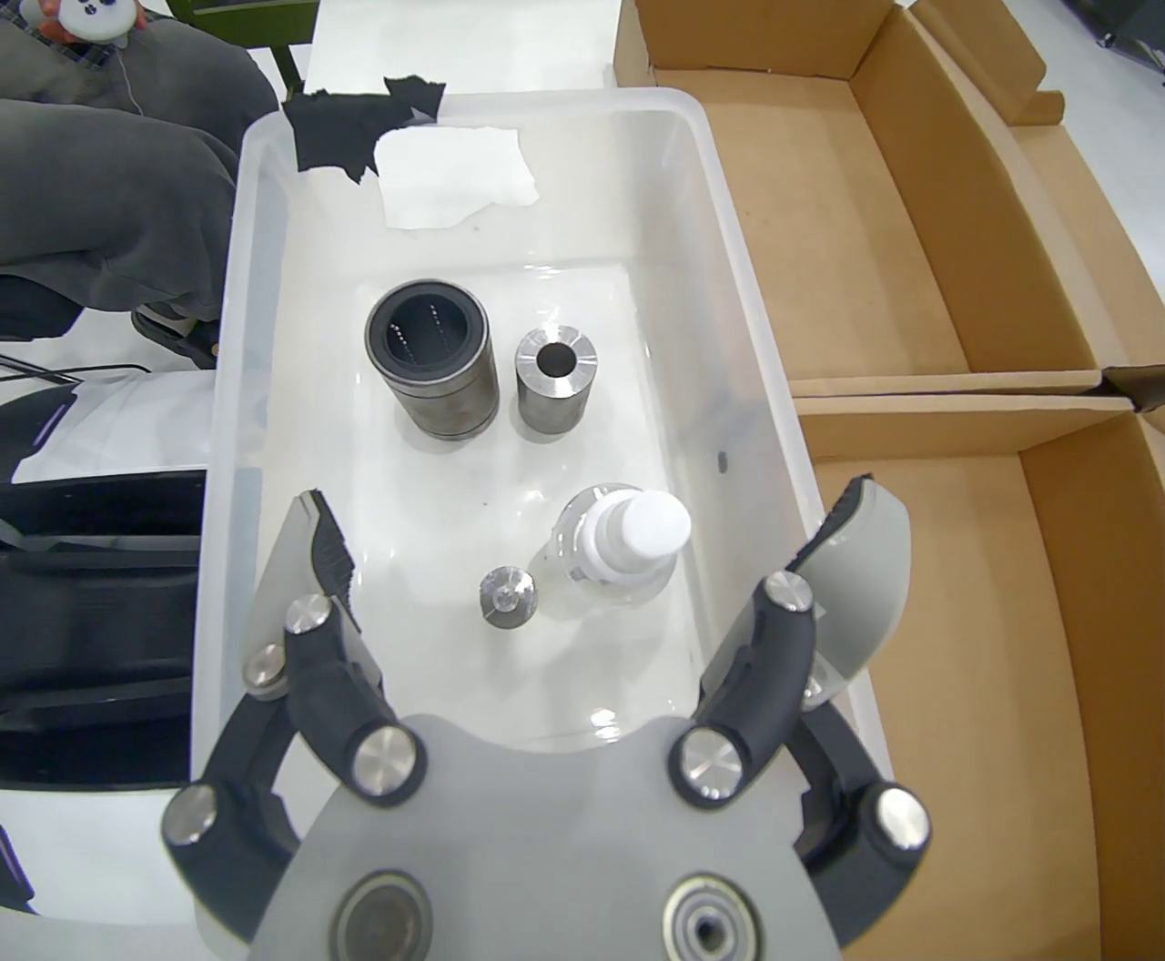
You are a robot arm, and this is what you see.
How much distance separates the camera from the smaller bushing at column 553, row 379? The camera is 20.1 centimetres from the smaller bushing at column 553, row 379.
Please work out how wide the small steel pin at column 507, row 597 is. Just about 2.4 centimetres.
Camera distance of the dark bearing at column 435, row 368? 17.8 centimetres.
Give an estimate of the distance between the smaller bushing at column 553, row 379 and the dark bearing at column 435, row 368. That's roughly 5.3 centimetres.
